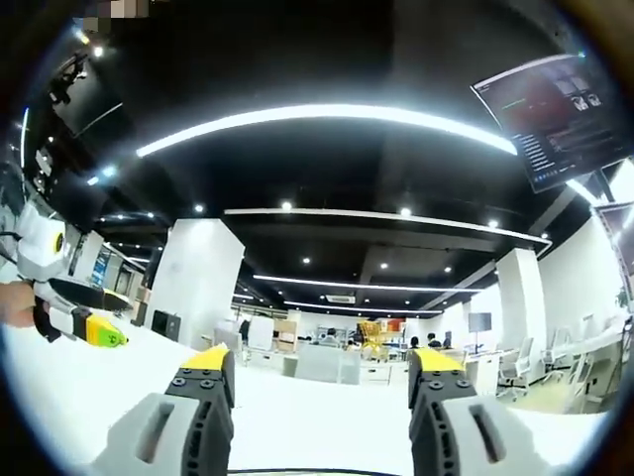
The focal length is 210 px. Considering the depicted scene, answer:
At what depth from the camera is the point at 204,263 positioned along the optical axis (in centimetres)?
272.9

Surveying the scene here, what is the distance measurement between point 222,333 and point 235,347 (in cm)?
23.9

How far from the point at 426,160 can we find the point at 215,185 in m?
3.14

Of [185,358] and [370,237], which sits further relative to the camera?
[370,237]

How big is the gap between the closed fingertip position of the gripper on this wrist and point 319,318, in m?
5.34

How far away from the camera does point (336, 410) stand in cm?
46.7

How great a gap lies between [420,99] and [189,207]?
3965mm

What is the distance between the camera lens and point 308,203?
3250mm

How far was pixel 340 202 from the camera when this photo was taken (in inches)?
123.30

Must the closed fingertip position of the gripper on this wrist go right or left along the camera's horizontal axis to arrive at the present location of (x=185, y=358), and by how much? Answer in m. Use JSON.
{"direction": "left", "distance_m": 0.608}

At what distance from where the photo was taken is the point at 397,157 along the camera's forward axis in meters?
2.22

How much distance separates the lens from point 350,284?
518.1 centimetres

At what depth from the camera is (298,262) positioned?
5.01 m

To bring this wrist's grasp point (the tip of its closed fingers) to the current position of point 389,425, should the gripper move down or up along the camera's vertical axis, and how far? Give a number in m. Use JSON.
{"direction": "down", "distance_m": 0.345}

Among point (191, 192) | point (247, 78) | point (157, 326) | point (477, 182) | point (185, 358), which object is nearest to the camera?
point (185, 358)

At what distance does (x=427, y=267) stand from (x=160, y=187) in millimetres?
5890

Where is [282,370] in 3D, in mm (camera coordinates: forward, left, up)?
(2068, 418, -1336)

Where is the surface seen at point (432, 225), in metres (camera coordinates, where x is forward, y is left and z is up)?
(3.156, -1.904, 0.448)

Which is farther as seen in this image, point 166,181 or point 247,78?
point 166,181

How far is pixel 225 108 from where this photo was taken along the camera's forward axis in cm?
182.5

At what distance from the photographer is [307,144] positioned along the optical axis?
7.471 feet

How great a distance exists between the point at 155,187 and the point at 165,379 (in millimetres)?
4014

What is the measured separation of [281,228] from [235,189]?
42.20 inches

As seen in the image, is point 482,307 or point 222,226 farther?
point 482,307

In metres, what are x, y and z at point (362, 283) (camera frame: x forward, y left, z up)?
(5.459, -1.126, -0.829)

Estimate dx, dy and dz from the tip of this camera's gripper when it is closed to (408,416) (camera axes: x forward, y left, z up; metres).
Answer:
(0.261, -0.224, -0.378)

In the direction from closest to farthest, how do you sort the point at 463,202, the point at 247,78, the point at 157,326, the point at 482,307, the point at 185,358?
the point at 185,358
the point at 247,78
the point at 157,326
the point at 463,202
the point at 482,307
